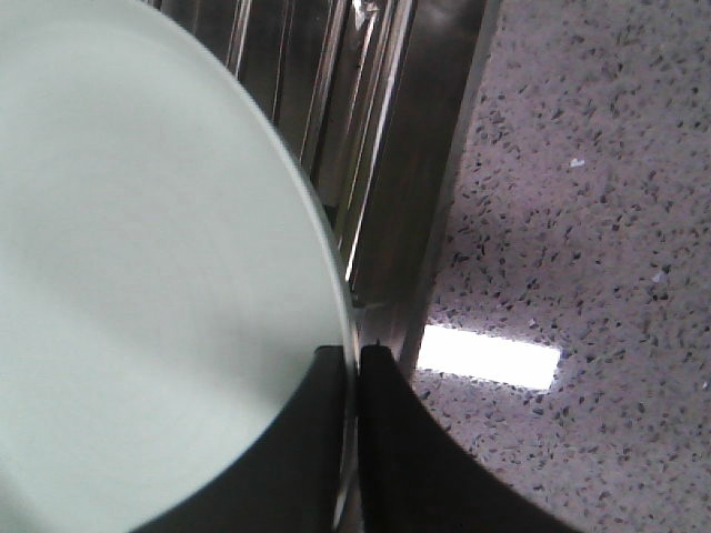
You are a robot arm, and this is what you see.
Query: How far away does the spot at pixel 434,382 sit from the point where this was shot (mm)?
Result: About 168 millimetres.
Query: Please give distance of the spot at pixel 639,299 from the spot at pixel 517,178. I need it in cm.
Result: 5.5 centimetres or so.
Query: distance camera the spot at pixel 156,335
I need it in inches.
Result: Looks like 6.3 inches.
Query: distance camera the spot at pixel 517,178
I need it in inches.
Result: 6.4 inches.
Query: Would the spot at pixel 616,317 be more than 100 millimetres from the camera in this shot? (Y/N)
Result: Y
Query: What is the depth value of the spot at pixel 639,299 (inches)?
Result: Roughly 6.8 inches.
